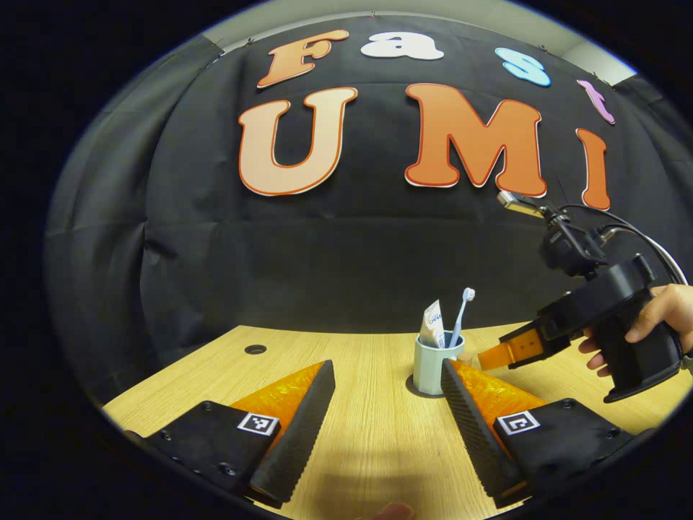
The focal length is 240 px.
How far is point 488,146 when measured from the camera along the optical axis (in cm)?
41.5

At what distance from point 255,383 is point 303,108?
2.394 ft

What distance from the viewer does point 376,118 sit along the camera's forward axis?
0.449 metres

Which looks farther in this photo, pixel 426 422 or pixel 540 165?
pixel 540 165

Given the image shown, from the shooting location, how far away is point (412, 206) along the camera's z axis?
494 mm

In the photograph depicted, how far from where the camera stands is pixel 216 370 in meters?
0.422

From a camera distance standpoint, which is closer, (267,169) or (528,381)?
(528,381)

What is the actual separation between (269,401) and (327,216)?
48.5 cm

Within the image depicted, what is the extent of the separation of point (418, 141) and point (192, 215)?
0.641 metres

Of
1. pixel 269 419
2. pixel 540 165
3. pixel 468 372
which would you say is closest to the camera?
pixel 269 419

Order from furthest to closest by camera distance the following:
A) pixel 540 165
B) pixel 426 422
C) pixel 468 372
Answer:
pixel 540 165, pixel 426 422, pixel 468 372

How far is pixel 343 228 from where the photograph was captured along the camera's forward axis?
534 mm

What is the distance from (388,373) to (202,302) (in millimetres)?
600

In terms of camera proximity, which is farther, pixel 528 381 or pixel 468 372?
pixel 528 381

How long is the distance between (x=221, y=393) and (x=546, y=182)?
3.152 feet

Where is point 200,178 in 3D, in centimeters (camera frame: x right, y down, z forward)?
(-44.4, -26.9, 54.2)

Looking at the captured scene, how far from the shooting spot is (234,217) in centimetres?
58.3

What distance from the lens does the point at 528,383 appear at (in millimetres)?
283

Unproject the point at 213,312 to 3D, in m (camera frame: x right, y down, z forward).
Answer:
(-0.448, 0.187, 0.656)

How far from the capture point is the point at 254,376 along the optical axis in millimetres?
420

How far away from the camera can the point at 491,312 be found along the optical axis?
1.780ft

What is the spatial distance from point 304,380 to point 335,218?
18.12 inches

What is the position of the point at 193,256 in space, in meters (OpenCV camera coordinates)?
(-0.465, -0.016, 0.582)
